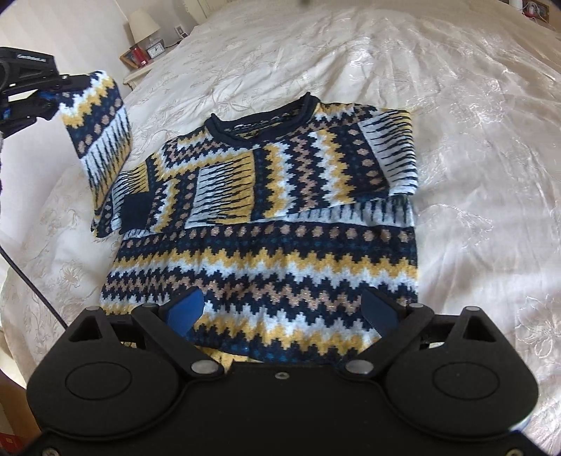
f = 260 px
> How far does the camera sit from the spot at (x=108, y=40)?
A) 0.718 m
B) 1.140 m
B
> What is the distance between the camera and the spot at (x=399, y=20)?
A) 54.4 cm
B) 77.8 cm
A
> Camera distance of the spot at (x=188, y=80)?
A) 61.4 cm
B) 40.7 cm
A
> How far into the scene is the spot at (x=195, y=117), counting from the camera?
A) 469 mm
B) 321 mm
A
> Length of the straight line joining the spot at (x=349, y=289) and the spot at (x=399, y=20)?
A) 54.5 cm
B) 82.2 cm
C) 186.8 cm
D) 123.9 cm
B
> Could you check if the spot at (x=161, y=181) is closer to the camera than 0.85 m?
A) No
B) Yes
B
